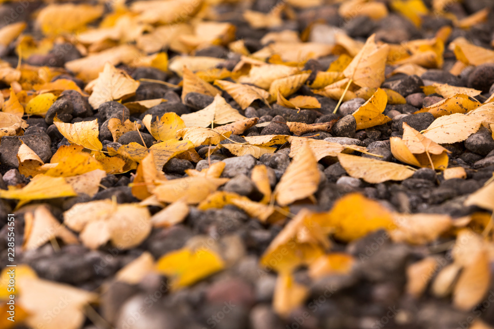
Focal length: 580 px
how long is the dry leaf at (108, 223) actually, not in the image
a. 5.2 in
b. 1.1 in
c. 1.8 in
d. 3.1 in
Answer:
c
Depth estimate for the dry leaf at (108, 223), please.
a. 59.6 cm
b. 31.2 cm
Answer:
b
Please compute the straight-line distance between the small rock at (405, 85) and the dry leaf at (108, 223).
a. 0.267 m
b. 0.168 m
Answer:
a
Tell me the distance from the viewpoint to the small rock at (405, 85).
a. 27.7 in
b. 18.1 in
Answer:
b
